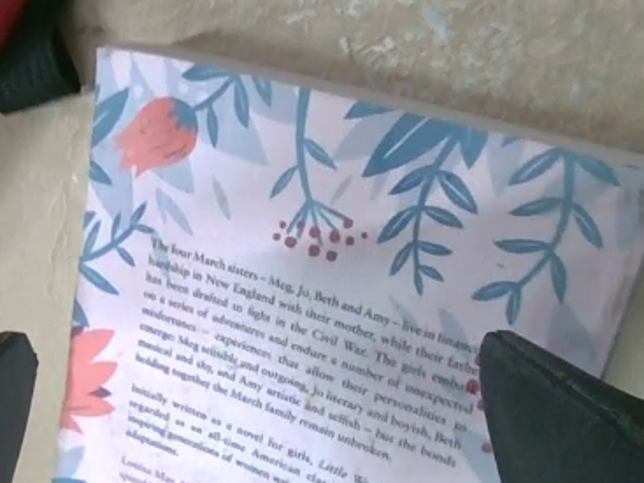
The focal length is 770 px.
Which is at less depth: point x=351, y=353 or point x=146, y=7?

point x=351, y=353

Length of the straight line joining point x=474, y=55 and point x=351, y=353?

approx. 7.3cm

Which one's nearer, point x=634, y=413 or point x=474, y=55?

point x=634, y=413

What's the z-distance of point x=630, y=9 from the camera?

approx. 16.3cm

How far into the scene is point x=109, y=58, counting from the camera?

approx. 18.1cm

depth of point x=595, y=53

approx. 16.8cm

